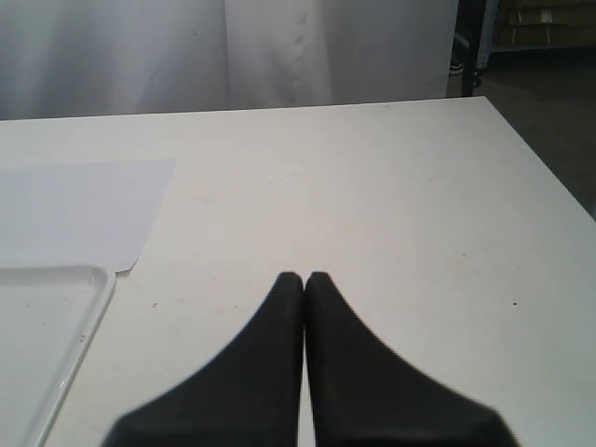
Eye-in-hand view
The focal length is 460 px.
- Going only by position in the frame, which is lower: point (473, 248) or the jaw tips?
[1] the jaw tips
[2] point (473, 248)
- 1
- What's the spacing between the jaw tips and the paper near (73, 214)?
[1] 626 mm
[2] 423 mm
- 2
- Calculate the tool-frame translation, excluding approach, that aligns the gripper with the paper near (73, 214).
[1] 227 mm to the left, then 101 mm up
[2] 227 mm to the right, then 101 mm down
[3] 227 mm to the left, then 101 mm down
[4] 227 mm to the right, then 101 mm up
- 3
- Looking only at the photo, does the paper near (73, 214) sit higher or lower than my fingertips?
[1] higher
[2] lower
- 1
